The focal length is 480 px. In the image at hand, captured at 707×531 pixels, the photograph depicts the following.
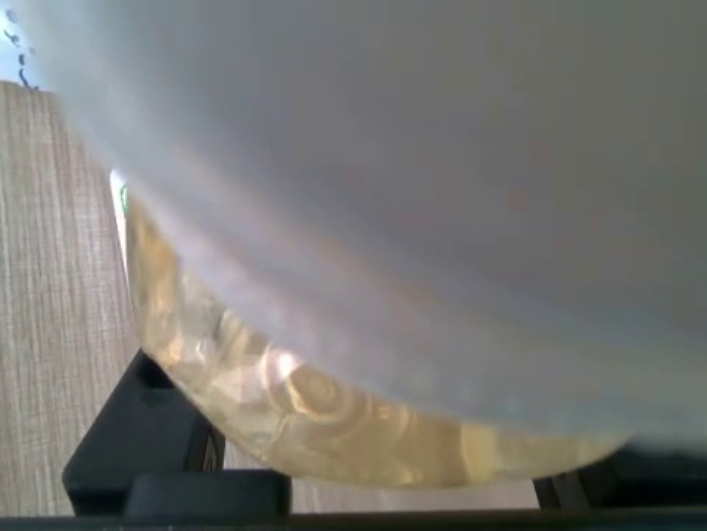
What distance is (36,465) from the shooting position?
206 mm

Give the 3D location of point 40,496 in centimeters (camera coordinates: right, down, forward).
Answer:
(-14.0, 10.3, 20.3)

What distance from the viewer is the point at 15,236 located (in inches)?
8.94

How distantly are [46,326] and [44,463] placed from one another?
0.064 metres

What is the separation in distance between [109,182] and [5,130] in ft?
0.187

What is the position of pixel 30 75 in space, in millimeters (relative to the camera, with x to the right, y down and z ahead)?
(-167, -98, 234)

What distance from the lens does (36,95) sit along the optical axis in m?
0.253

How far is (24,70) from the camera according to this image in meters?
0.229

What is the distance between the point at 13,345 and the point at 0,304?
2.1cm

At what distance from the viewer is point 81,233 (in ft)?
0.814

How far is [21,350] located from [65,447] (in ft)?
0.166

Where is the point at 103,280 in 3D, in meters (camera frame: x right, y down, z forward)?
(-0.134, 0.008, 0.248)

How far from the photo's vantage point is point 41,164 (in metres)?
0.245

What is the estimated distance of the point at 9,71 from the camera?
0.743ft

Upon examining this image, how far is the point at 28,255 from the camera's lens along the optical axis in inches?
8.99

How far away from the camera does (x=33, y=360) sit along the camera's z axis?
0.711 ft

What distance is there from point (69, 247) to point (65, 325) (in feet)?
0.138

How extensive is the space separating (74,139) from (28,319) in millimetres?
105
